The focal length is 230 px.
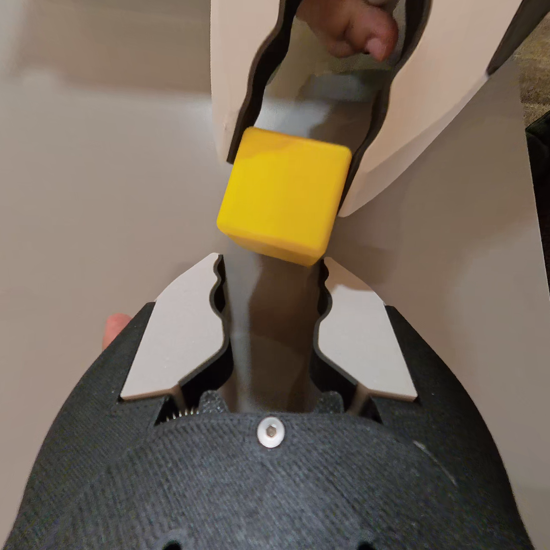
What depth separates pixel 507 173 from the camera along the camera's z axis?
0.539 ft

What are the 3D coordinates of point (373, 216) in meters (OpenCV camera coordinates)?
(0.066, -0.039, 0.155)

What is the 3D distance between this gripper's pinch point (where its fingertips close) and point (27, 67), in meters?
0.22

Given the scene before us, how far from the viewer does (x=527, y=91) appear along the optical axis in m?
1.06

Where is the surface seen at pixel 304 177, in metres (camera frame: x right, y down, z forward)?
(0.011, -0.035, 0.083)

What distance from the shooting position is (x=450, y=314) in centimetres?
14.6

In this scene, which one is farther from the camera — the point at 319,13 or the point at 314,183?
the point at 319,13

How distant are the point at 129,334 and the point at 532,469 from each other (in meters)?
0.22

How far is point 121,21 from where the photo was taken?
17.1 centimetres

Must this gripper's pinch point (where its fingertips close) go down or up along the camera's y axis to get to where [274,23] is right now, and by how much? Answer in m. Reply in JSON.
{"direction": "up", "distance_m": 0.066}

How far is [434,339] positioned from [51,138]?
280 millimetres

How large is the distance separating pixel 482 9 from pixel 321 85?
13.1 cm

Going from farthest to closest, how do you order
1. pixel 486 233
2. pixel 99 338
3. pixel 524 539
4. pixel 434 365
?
pixel 486 233 > pixel 99 338 > pixel 434 365 > pixel 524 539

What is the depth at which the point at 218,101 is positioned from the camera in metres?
0.08

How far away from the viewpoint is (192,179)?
6.04 inches

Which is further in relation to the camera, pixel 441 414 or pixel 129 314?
pixel 129 314

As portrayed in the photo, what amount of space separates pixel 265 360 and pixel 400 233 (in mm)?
120

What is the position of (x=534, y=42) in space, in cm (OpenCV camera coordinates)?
(124.2, -111.6, 110.7)

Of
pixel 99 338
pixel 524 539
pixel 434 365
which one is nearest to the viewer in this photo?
pixel 524 539

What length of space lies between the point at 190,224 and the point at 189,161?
0.04 m

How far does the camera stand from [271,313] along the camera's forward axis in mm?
141

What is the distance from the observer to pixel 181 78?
0.17 metres

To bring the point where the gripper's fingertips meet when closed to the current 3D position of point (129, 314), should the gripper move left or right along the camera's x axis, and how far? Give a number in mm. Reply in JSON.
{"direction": "left", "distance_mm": 85}

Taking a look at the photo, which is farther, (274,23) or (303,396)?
(303,396)

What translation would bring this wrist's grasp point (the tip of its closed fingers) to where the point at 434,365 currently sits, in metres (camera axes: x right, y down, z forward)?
(0.049, 0.036, -0.076)

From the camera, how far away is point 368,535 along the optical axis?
0.04 meters
